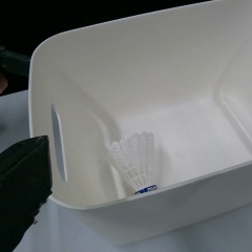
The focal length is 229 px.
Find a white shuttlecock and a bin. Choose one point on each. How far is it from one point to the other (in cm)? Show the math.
White shuttlecock: at (135, 160), depth ≈ 27.4 cm
Bin: at (169, 63), depth ≈ 29.5 cm
Gap in the image plane ≈ 12.9 cm
Depth gap = 29.5 - 27.4 = 2.1 cm
Total distance = √(gap in the image plane² + depth gap²) = √(12.9² + 2.1²) = 13.1 cm
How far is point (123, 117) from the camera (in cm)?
32.6
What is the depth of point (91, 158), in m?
0.281
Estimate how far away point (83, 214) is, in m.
0.124
